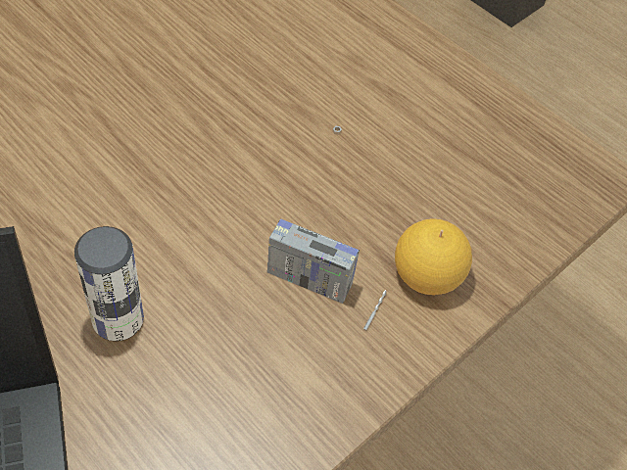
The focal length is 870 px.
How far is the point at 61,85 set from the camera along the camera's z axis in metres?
1.08

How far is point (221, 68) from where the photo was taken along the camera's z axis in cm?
112.3

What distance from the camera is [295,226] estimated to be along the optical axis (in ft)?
2.96

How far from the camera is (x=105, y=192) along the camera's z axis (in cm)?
99.2

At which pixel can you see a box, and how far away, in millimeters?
[312, 260], 892 millimeters

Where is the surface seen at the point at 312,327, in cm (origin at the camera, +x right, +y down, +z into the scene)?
(-0.2, 9.7, 91.1)

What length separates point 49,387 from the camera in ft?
2.74

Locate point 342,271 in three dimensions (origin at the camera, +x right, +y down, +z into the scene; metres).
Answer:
(0.029, 0.037, 0.884)

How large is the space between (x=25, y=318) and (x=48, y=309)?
0.442ft

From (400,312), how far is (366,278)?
0.176 feet

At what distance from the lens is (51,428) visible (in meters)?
0.81

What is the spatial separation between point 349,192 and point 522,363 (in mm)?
816

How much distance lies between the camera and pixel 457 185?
3.405ft

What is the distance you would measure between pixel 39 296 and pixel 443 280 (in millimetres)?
421

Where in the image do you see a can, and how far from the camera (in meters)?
(110, 282), 0.790 meters

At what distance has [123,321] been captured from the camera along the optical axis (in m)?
0.85
